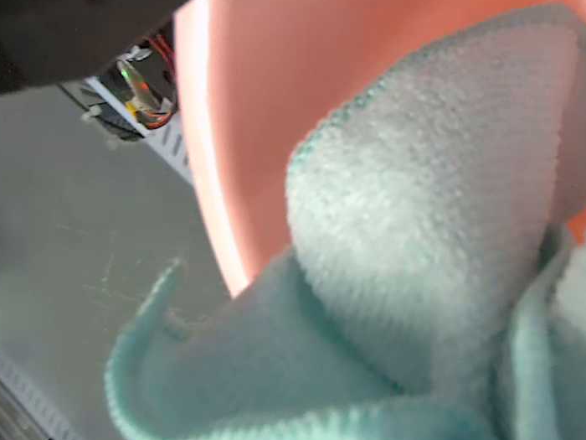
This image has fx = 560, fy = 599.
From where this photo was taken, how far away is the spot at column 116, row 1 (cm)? It's about 9.0 cm away.
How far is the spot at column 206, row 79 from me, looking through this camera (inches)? 5.1 in from the camera.
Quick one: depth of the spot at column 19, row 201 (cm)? Close to 57.9 cm.
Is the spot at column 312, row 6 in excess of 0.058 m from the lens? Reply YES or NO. YES.
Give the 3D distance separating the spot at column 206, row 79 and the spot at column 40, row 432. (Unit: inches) The distance is about 26.2 in.
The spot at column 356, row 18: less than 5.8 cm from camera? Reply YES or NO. NO.
